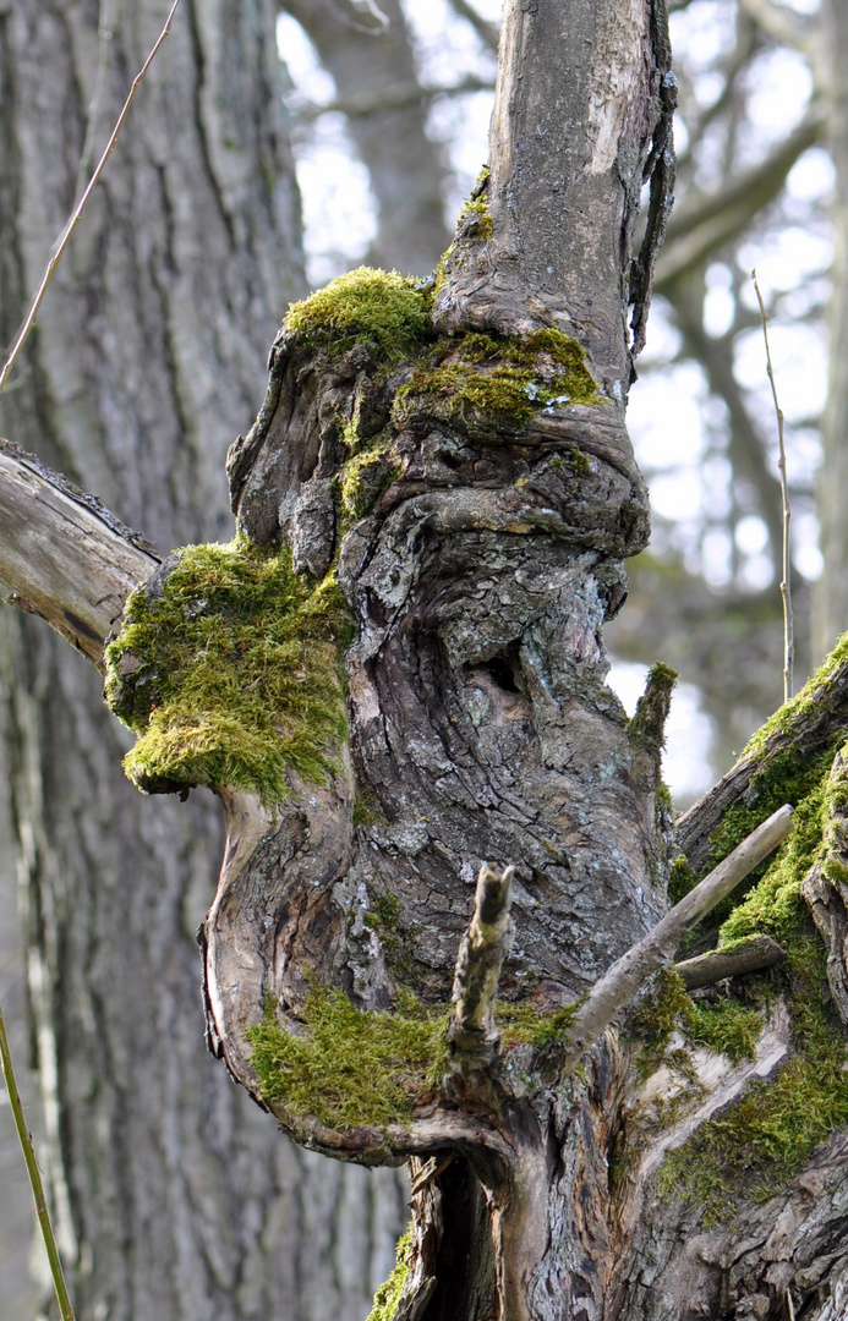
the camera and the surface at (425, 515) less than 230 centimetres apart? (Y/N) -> Y
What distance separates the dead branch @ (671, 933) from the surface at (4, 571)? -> 61.9 centimetres
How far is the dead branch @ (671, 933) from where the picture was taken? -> 88.8 centimetres
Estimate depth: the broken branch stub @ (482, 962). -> 82.4 centimetres
